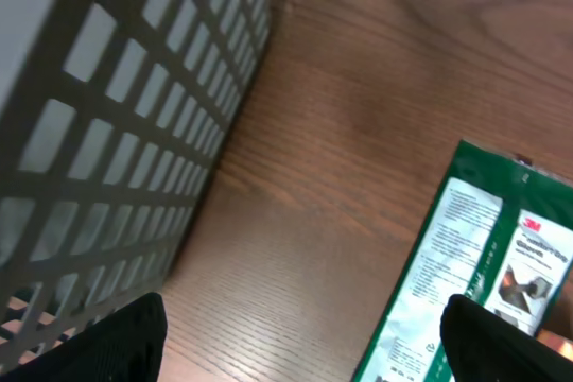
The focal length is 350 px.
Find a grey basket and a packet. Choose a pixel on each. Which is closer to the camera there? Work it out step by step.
Grey basket: pixel (103, 83), depth ≈ 13.2 cm
Packet: pixel (506, 226), depth ≈ 31.5 cm
Compare the depths: 13.2 < 31.5
Closer: grey basket
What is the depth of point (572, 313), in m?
0.31
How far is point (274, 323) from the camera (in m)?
0.33
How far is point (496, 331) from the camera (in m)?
0.07
